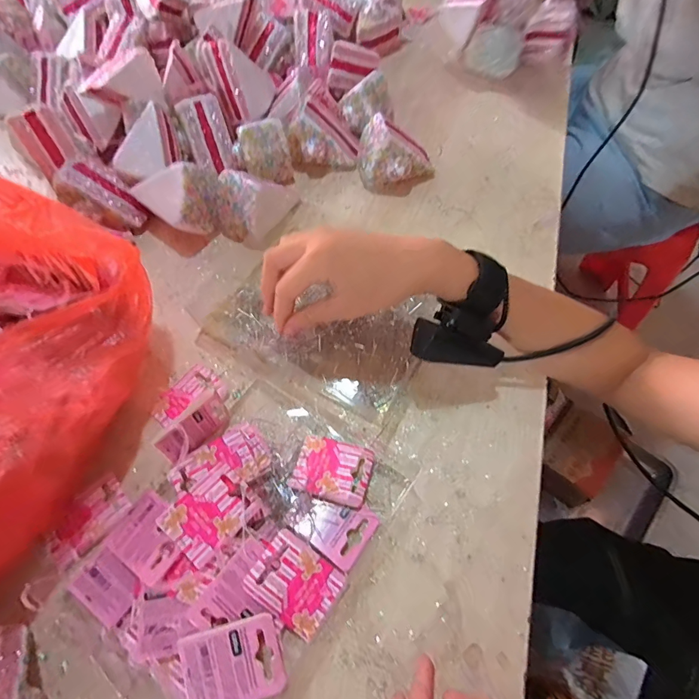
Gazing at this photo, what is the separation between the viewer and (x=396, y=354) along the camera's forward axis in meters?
0.371

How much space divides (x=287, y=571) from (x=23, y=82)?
2.366ft

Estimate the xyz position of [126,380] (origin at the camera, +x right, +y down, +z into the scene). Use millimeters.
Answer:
(-181, 25, 331)

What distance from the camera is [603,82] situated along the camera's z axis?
0.672 meters

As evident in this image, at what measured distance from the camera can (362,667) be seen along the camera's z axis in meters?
0.262

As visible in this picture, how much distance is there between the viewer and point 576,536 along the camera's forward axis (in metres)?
0.409

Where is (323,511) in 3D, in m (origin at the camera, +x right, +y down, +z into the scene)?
(-0.019, 0.119, 0.299)

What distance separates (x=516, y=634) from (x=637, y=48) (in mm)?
775

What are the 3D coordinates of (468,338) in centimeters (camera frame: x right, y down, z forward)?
(9.0, -0.8, 30.9)

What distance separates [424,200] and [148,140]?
1.041ft

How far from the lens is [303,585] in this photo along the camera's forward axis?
274 mm

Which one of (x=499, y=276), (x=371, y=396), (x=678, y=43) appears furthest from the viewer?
(x=678, y=43)

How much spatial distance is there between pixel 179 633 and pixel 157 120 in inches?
19.09

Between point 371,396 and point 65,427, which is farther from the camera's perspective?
point 371,396

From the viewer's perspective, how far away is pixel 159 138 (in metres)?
0.452

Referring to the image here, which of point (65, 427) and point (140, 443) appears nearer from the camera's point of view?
point (65, 427)

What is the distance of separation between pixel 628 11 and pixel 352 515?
2.657ft

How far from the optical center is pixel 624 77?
0.629m

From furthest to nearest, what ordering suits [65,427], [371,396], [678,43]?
[678,43] → [371,396] → [65,427]

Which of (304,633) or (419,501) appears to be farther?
(419,501)

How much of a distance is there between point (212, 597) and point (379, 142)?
0.448 m

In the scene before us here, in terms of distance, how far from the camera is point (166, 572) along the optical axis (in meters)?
0.273

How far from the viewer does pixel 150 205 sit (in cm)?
43.0
